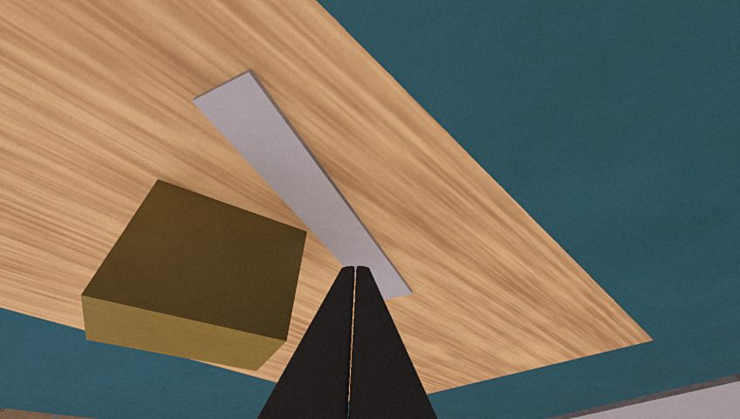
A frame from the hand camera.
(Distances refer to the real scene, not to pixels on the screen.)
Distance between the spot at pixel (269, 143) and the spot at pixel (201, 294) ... 68 mm
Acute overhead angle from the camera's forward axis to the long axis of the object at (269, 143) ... 26°
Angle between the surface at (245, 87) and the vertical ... 90°
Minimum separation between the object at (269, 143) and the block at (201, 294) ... 5 mm
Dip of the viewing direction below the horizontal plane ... 43°
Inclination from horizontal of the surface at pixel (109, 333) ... 0°
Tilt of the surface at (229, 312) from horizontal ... 90°
